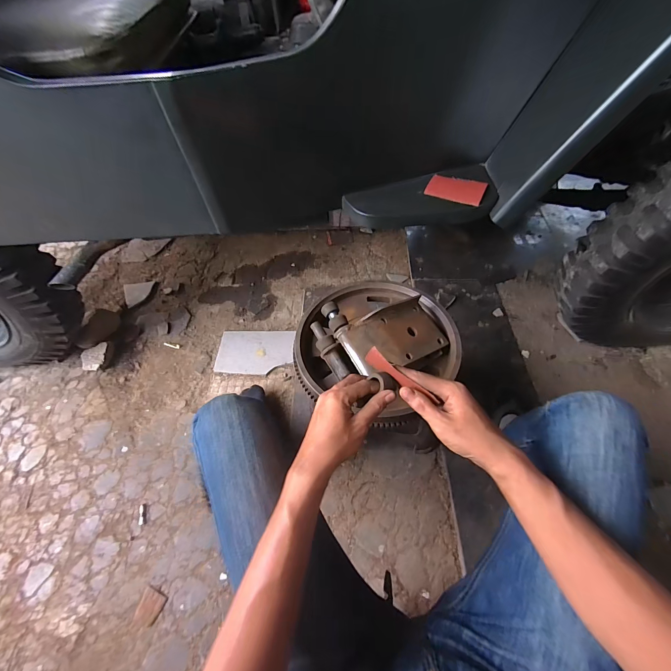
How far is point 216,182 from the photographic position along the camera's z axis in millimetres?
550

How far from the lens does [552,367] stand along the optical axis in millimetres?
965

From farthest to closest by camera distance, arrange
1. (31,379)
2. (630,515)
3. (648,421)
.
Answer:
(31,379), (648,421), (630,515)

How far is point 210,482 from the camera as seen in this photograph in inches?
14.72

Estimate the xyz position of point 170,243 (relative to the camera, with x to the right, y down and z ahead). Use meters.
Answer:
(-0.748, -0.416, 1.437)

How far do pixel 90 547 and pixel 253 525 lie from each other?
0.685m

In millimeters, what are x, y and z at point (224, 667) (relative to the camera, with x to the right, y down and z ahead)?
(-89, 265, 253)

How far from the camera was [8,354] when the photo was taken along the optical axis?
103.5 centimetres

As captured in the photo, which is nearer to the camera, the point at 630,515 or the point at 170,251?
the point at 630,515

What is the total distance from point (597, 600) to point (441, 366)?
37.4 centimetres

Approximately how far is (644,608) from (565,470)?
13.0 cm

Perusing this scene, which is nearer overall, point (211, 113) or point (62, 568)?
point (211, 113)

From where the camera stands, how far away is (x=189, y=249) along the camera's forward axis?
4.562 ft

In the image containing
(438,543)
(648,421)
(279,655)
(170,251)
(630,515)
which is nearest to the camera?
(279,655)

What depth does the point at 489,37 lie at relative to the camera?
0.552 m

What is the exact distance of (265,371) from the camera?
1.005 metres

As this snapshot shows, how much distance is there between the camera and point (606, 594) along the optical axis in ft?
0.893

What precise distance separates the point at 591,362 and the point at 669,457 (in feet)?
0.962

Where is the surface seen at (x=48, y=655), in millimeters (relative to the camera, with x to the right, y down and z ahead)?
(-575, 639, 635)

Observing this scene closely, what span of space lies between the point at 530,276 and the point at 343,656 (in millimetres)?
1248

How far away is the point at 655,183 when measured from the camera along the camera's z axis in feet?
1.992

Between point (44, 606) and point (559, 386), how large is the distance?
135.4 centimetres

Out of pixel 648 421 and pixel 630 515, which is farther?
pixel 648 421
